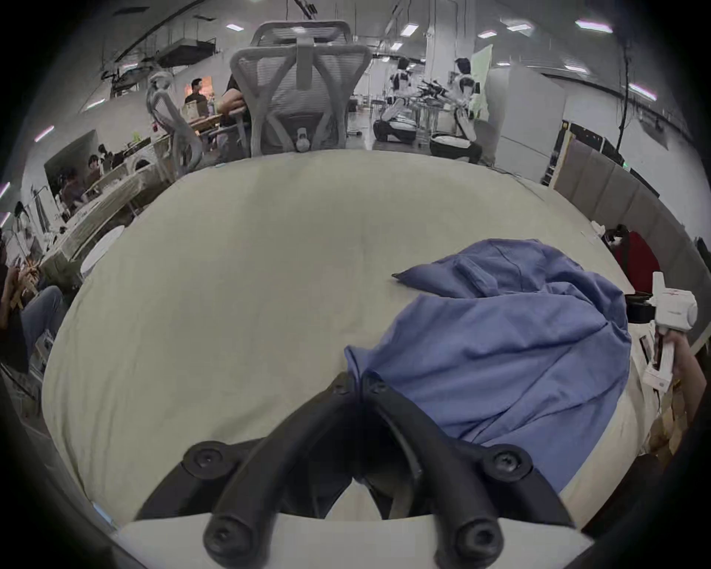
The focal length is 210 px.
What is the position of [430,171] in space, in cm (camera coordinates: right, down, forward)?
(24.8, -37.7, 60.7)

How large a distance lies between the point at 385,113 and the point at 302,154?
3050 millimetres

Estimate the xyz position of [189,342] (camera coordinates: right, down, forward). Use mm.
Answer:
(-205, 71, 200)

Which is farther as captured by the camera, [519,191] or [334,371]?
[519,191]

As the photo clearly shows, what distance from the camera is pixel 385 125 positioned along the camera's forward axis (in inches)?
106.33

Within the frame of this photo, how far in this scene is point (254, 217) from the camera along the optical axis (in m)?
0.384

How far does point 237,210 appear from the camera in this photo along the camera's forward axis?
0.409 metres

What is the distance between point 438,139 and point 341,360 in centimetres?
302.4

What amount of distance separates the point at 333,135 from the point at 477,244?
2.842ft

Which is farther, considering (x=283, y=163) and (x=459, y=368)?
(x=283, y=163)

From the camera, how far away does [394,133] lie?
2.771 metres

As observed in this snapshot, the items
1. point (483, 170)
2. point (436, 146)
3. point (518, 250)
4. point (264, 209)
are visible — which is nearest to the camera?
point (518, 250)

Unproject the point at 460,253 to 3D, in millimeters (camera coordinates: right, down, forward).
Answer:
(165, -50, 306)

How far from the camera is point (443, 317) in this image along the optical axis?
21.1 cm

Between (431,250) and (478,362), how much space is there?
0.191 m

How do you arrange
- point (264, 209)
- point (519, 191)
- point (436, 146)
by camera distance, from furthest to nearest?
point (436, 146) > point (519, 191) > point (264, 209)

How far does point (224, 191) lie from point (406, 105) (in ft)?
11.698

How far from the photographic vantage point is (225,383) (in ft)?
0.572

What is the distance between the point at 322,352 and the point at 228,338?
0.113 metres

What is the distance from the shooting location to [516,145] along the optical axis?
1.937m

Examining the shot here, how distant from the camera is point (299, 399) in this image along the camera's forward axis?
173mm

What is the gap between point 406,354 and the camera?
18.9 cm

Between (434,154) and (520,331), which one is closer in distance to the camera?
(520,331)
